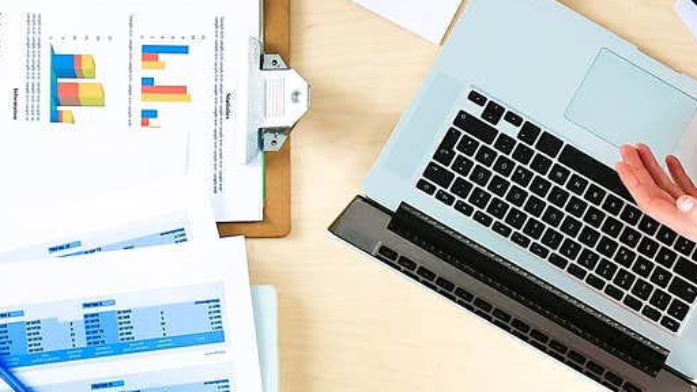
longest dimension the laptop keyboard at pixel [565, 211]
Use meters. 0.262 meters.
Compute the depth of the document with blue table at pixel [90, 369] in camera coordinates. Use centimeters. 161.6 centimeters.
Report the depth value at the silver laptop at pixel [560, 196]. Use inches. 65.6 inches.
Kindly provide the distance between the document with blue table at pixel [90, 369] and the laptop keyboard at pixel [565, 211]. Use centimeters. 42.8 centimeters.
